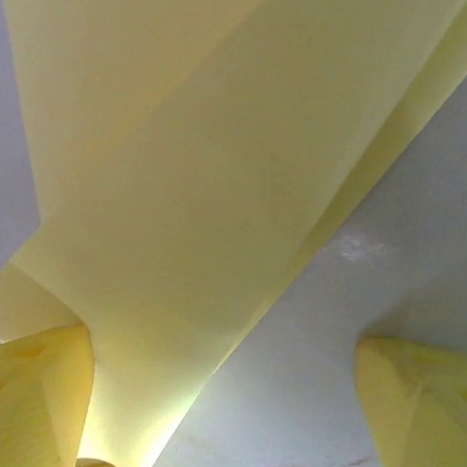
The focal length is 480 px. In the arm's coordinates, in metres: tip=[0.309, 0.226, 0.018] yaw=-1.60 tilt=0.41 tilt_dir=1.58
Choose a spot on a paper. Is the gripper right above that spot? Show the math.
Paper: pixel (205, 131)
Going straight down, the gripper lands at: (240, 336)
Gap right in the image ~ -0.005 m
Gap up in the image ~ 0.044 m
Image right, in the arm's axes = (cos(yaw), sin(yaw)) = (cos(-1.60), sin(-1.60)) = (-0.029, -1.000)
Image up, in the arm's axes = (-sin(yaw), cos(yaw)) = (1.000, -0.029)
Move = gap right * image right + gap up * image up = -0.005 * (-0.029, -1.000) + 0.044 * (1.000, -0.029) = (0.044, 0.004) m
New position = tip + move = (0.309, 0.226) + (0.044, 0.004) = (0.353, 0.230) m
Length of the move = sqrt(0.044**2 + 0.004**2) = 0.044 m
Lined up (within 0.02 m)? 0.044 >= 0.02, so no
